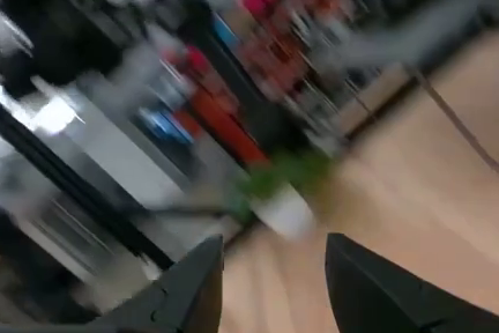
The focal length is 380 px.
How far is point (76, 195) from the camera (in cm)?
68.6
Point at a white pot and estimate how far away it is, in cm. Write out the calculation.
Location: (283, 212)
Edges: (273, 197), (299, 235)
Size in the image = sqrt((299 - 273)^2 + (235 - 197)^2) = 46 px
Real size ≈ 6.9 cm
Depth = focal length * real size / size in the image = 380 * 6.9 / 46 = 57.0 cm
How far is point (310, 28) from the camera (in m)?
2.05
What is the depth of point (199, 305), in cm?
7.1
